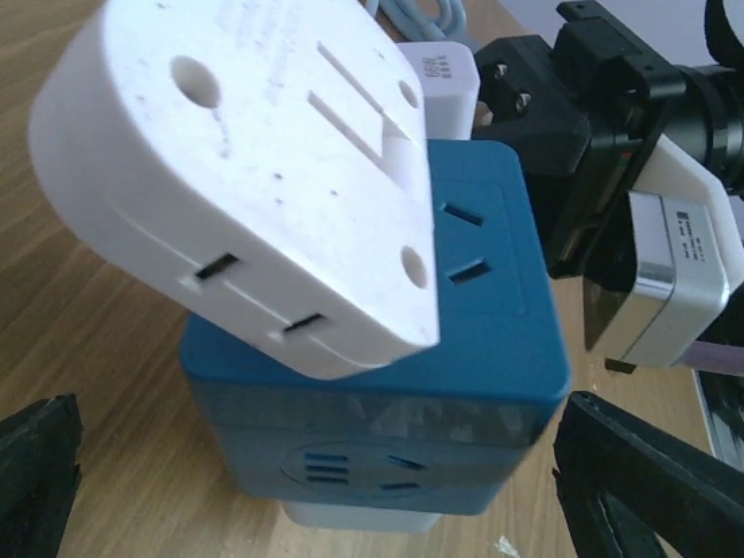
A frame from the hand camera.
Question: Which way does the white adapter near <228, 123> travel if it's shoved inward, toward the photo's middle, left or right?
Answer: right

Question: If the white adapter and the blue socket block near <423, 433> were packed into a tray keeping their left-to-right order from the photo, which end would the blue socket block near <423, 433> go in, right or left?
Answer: right

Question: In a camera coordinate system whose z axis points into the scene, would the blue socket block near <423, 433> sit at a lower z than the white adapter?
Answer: no

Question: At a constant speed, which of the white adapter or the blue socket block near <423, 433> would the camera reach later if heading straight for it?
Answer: the blue socket block

